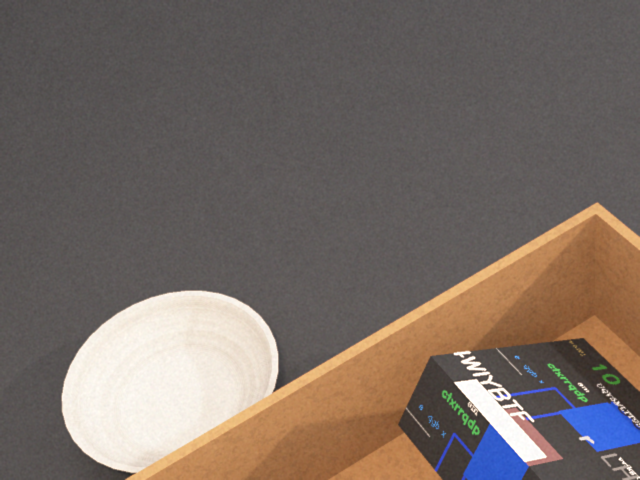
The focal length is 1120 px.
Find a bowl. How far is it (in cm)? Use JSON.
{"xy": [166, 376], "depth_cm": 56.7}
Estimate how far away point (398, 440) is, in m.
0.519
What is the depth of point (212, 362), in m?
0.568
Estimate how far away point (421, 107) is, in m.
0.680
